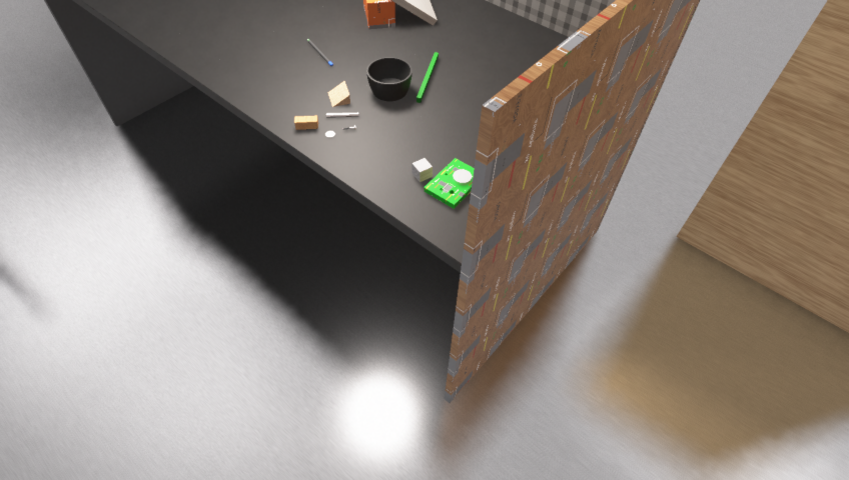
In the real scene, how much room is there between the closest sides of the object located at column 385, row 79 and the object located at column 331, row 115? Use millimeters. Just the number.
69
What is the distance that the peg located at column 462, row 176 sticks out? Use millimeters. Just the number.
8
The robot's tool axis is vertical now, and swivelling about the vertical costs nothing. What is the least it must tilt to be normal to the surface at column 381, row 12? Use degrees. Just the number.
90
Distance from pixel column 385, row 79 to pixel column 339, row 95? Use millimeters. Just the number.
130
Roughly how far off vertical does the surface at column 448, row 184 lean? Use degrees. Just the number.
88
